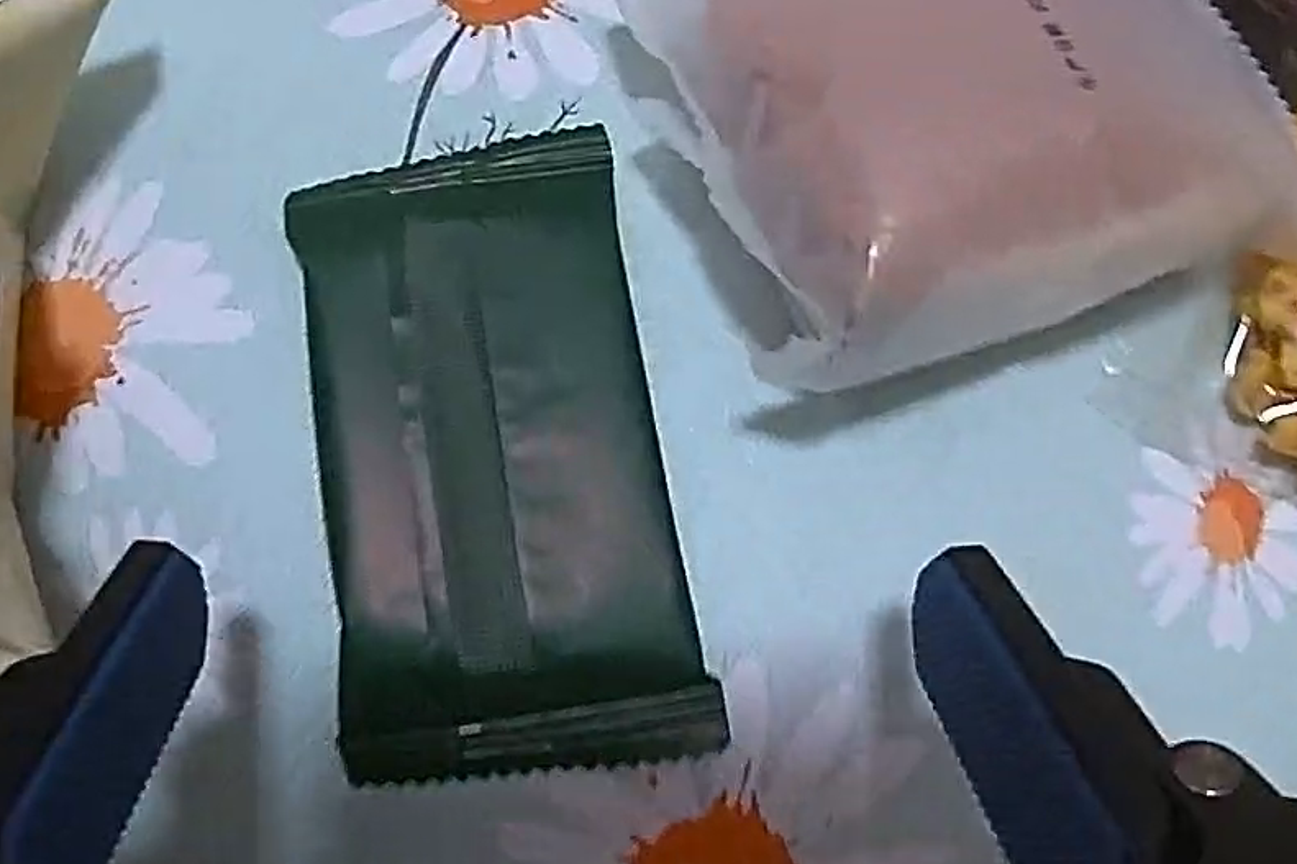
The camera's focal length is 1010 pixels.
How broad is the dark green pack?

Something like 4.8 cm.

